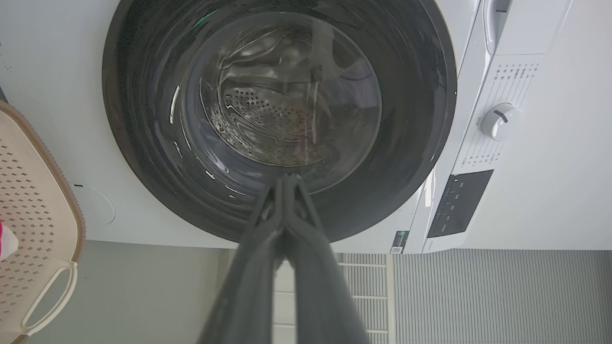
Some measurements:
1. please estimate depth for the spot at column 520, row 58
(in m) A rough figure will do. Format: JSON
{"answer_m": 0.41}
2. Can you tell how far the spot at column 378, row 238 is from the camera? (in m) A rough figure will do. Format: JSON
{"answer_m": 0.60}
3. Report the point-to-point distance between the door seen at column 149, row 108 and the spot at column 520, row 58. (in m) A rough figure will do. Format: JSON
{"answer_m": 0.53}
